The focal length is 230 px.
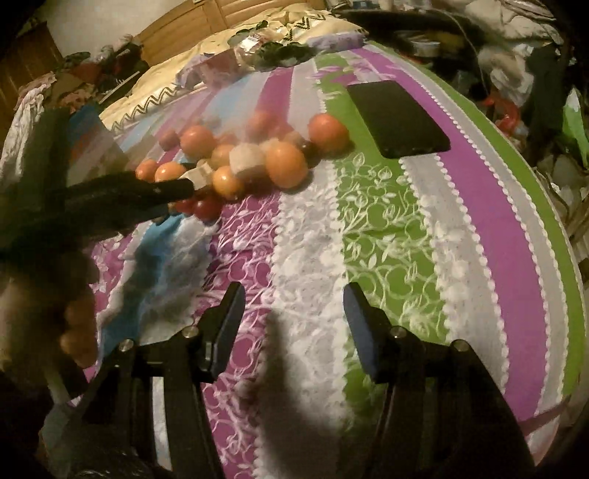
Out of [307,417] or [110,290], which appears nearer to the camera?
[307,417]

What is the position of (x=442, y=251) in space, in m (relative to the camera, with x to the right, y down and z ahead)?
(0.101, 0.011, 0.126)

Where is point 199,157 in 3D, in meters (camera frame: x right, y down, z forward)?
(-0.113, -0.095, 0.252)

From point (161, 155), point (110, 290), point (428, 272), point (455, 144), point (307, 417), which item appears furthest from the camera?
point (161, 155)

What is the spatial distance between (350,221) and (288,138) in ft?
0.38

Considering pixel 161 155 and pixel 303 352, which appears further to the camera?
pixel 161 155

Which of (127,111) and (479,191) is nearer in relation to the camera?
(479,191)

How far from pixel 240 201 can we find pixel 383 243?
0.14m

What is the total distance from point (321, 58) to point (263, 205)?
0.47 m

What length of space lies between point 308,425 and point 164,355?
0.09 m

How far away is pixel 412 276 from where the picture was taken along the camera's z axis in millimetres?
127

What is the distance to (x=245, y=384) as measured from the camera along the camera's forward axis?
118mm

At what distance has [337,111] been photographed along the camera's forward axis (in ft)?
0.82

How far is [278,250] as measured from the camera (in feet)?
0.56

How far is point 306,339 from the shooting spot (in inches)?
5.01

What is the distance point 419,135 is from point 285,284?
187 millimetres

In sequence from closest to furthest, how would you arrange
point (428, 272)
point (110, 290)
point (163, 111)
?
point (428, 272) < point (110, 290) < point (163, 111)

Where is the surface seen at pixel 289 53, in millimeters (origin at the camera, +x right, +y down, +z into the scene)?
(-3, -468, 447)

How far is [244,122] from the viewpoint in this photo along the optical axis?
317 mm

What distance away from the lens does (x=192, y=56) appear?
90.2 cm

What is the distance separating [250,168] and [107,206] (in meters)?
0.12

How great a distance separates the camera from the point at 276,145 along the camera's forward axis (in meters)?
0.19

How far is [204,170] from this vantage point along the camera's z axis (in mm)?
222
